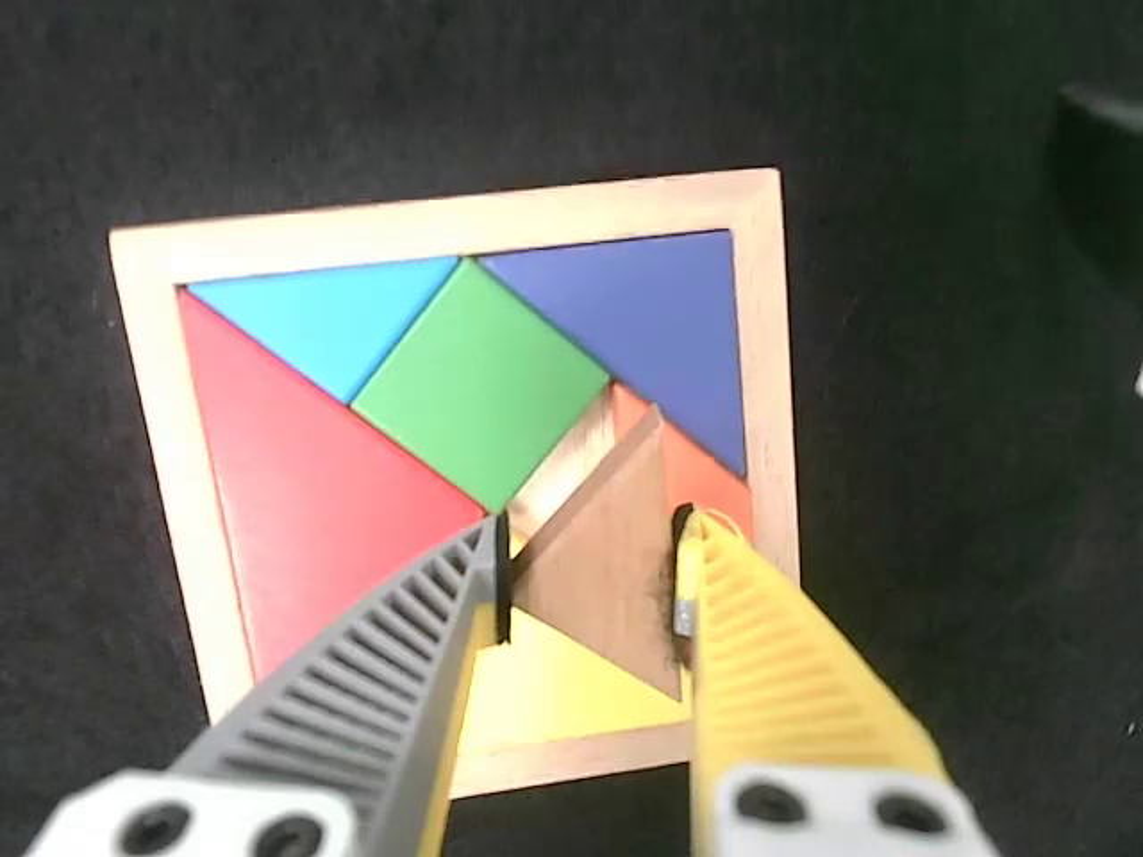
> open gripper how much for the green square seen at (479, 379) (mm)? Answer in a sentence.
It measures about 36 millimeters.
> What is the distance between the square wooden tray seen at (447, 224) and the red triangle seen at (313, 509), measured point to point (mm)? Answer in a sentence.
I'd say 60 millimeters.
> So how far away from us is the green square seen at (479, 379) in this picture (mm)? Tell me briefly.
Roughly 157 millimeters from the viewpoint.
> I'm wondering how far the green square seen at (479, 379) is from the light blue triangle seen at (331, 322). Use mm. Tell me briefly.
Approximately 29 millimeters.
